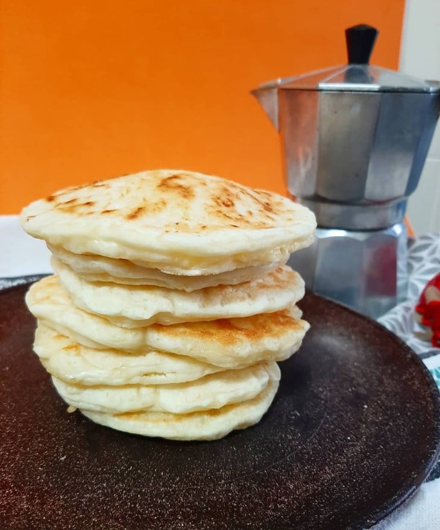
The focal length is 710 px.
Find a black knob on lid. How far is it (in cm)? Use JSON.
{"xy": [360, 43], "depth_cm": 44.7}
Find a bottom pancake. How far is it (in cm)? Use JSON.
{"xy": [191, 420], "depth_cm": 30.2}
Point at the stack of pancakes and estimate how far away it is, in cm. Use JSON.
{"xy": [168, 300], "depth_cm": 28.6}
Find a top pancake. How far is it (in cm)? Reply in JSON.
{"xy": [172, 223], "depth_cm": 28.3}
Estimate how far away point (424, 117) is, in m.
0.426
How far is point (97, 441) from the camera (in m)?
0.297
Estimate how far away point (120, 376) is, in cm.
29.6
